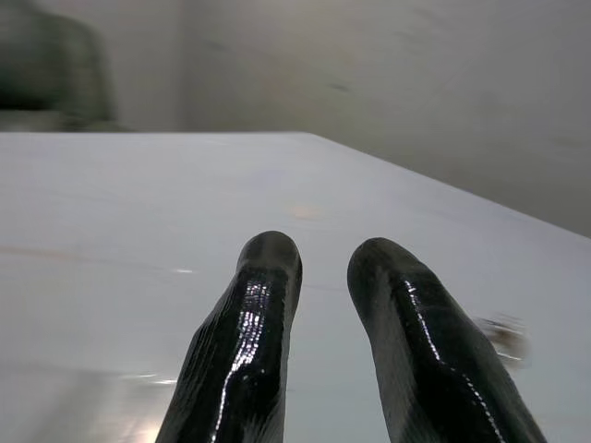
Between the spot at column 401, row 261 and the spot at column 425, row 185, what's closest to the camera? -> spot at column 401, row 261
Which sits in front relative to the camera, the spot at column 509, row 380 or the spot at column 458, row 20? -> spot at column 509, row 380
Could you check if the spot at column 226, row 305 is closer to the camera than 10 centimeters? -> yes
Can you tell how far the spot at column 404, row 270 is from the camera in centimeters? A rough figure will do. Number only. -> 8
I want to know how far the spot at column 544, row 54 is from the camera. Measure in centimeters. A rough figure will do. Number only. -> 76
